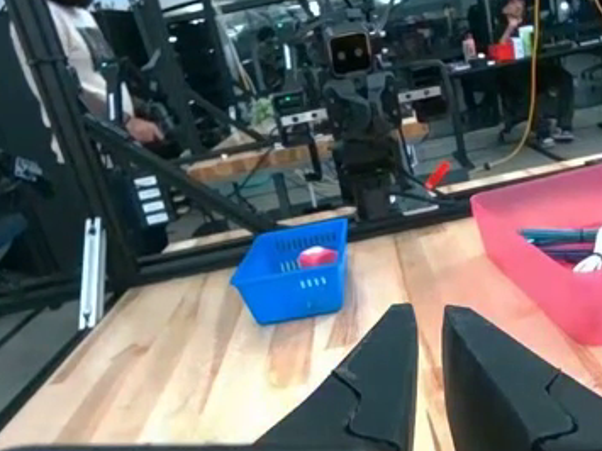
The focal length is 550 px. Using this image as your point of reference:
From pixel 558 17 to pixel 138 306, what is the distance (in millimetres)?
4537

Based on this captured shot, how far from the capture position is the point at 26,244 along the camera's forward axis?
3787mm

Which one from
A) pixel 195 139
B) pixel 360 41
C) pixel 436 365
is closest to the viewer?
pixel 436 365

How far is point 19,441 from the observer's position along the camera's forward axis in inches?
19.20

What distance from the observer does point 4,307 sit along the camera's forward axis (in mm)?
831

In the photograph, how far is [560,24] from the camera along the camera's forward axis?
423.3 centimetres

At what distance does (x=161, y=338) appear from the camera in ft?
2.023

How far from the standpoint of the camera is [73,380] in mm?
572

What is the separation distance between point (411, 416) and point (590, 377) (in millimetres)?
354

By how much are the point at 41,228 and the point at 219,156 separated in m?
2.349

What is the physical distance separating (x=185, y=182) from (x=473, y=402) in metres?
0.702

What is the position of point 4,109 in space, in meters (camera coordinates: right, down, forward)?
(-1.763, -0.697, 3.633)

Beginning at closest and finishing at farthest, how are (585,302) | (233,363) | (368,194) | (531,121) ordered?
1. (585,302)
2. (233,363)
3. (368,194)
4. (531,121)

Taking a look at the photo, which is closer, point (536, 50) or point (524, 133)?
point (536, 50)

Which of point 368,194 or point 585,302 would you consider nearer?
point 585,302

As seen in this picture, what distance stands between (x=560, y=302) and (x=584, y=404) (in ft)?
1.273

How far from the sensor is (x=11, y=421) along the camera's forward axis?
0.527m

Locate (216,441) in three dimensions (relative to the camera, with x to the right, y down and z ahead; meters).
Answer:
(-0.060, 0.158, 0.413)

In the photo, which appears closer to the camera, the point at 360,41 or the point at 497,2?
the point at 360,41

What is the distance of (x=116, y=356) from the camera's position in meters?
0.599

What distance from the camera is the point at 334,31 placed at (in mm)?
581

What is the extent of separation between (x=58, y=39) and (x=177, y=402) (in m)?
0.491

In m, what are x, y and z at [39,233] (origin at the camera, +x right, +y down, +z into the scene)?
(-1.641, 0.053, 3.798)
